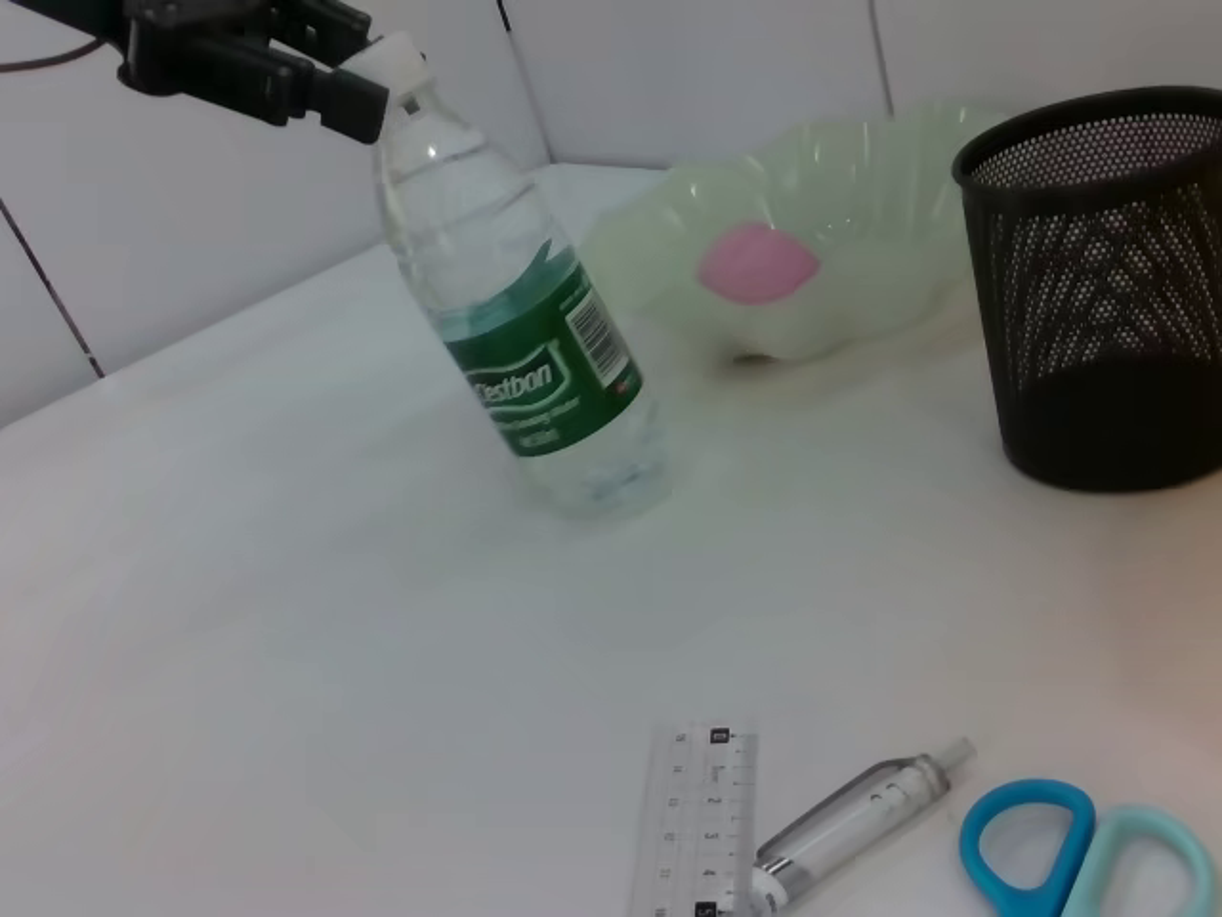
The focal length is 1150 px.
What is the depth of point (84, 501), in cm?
63.7
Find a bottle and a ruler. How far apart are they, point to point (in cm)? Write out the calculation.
Bottle: at (493, 272), depth ≈ 39.6 cm
Ruler: at (697, 839), depth ≈ 28.3 cm
Difference across the image ≈ 16.9 cm
Depth difference = 39.6 - 28.3 = 11.3 cm
Straight-line distance = √(difference across the image² + depth difference²) = √(16.9² + 11.3²) = 20.3 cm
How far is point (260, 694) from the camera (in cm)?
42.0
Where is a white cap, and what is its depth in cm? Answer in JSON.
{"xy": [392, 62], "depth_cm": 37.9}
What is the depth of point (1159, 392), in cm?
34.8
